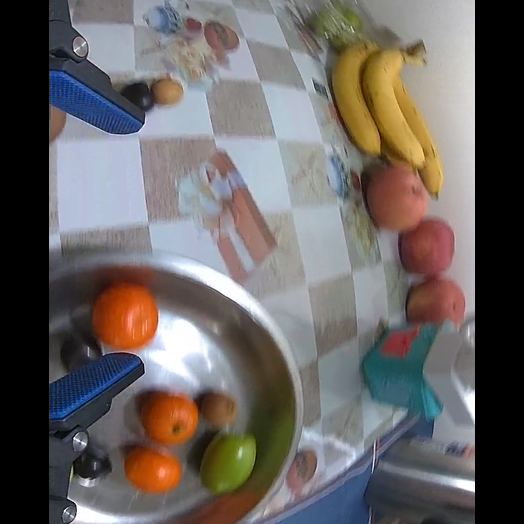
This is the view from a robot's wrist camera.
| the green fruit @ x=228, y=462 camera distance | 6.7 inches. |
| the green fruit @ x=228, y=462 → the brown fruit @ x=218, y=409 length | 1.7 inches. |
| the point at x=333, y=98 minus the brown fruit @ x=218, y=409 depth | 5.4 inches. |
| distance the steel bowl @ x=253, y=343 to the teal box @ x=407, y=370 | 6.1 inches. |
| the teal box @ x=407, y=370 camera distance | 9.5 inches. |
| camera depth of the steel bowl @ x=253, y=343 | 7.9 inches. |
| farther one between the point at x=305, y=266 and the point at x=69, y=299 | The point at x=305, y=266. |
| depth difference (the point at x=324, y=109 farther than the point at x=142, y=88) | 5.1 inches. |
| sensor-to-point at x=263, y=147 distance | 9.7 inches. |
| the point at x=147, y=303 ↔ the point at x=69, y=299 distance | 2.0 inches. |
